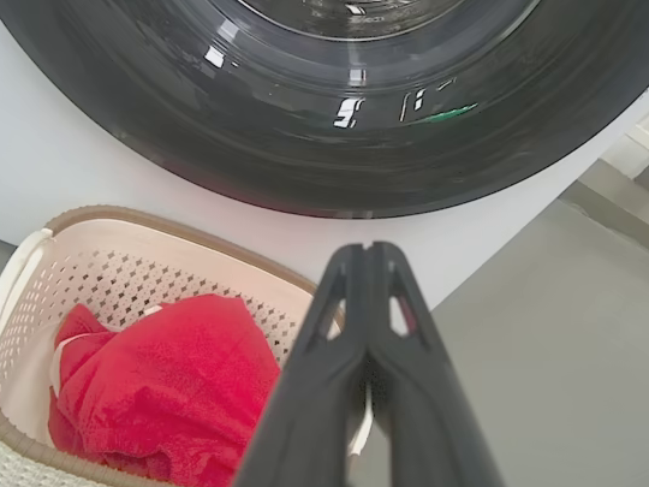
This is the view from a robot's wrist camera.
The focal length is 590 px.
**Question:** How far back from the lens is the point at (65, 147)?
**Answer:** Roughly 483 mm.

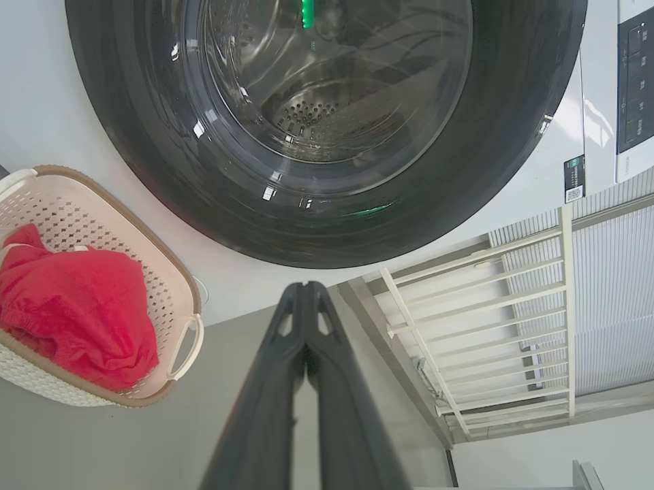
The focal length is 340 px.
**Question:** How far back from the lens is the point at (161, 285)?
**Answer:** Roughly 501 mm.

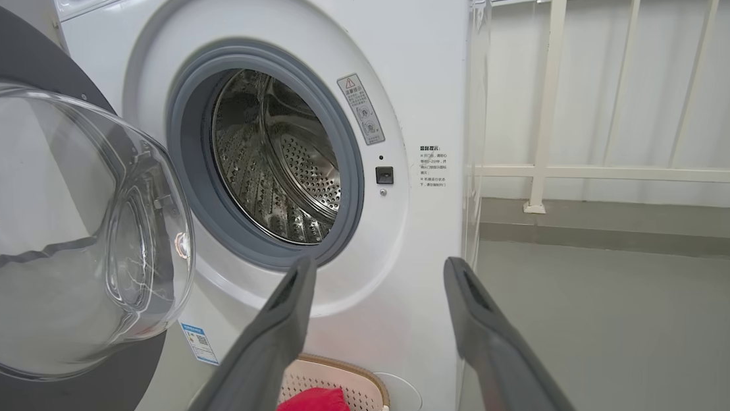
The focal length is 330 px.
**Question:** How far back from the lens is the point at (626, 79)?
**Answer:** Roughly 913 mm.

